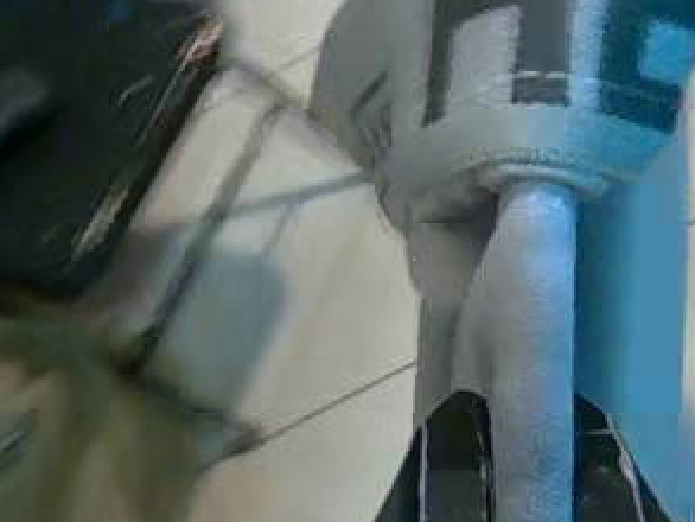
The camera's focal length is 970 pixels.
foreground pick, the point at x=138, y=115 vs the point at x=501, y=231:
point at x=501, y=231
deeper object, the point at x=10, y=485 vs the point at x=560, y=238:
point at x=10, y=485
distance from camera to the point at x=55, y=195 (cm):
98.0
the point at x=442, y=179 depth estimate (cm):
10.9
distance camera to the point at x=494, y=81 (cm):
10.5
the point at x=10, y=485 → the point at x=55, y=195 length (cm):
28.8
